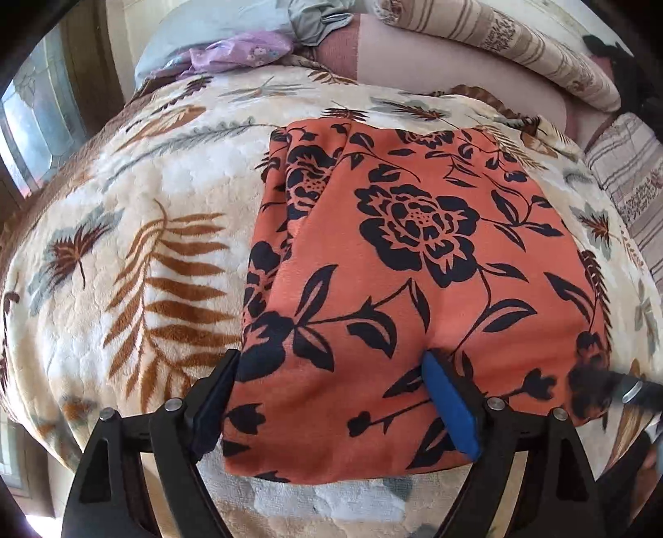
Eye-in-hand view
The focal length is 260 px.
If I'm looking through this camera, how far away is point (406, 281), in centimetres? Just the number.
10.5
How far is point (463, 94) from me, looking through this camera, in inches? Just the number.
15.9
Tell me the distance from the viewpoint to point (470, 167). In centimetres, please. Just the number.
16.7
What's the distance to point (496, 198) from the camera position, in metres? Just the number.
0.144
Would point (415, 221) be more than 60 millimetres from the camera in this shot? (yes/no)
Yes
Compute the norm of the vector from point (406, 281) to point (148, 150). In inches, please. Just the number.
14.3
